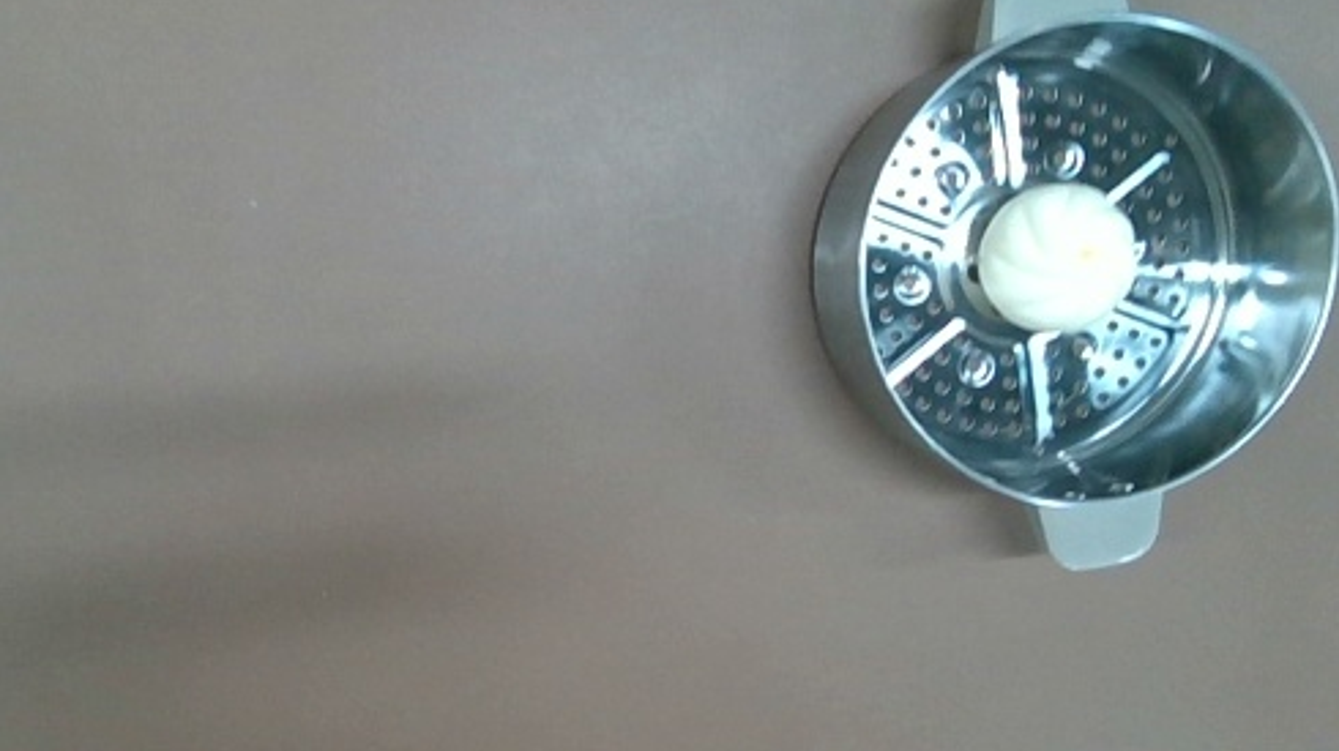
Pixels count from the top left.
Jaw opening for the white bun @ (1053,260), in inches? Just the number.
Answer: 3.0
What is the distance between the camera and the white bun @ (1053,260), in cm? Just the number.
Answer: 53.1
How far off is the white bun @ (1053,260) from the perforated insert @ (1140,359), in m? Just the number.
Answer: 0.104
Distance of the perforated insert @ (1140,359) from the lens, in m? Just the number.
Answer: 0.584
